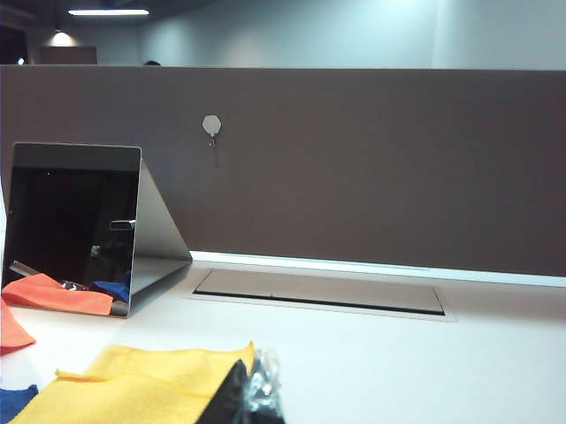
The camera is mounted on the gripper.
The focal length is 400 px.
Q1. Who's farther from the camera here, the spot at pixel <525, 398> or the spot at pixel <348, 105>? Tell me briefly.
A1. The spot at pixel <348, 105>, I'd say.

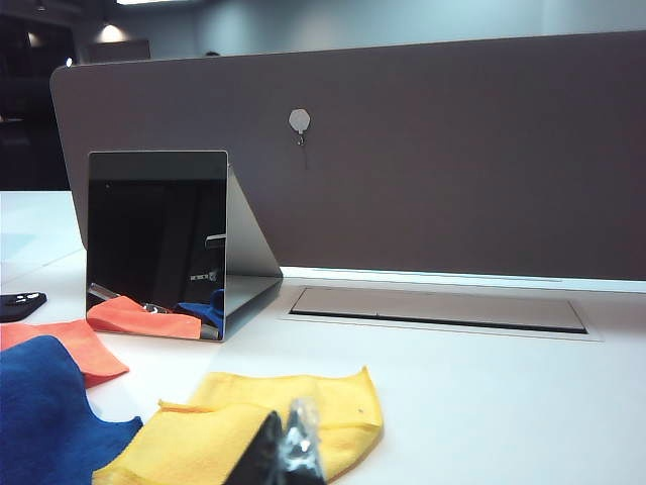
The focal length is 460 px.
Q2. Who's farther from the camera here, the spot at pixel <391, 187> or the spot at pixel <608, 414>? Tell me briefly.
A2. The spot at pixel <391, 187>, I'd say.

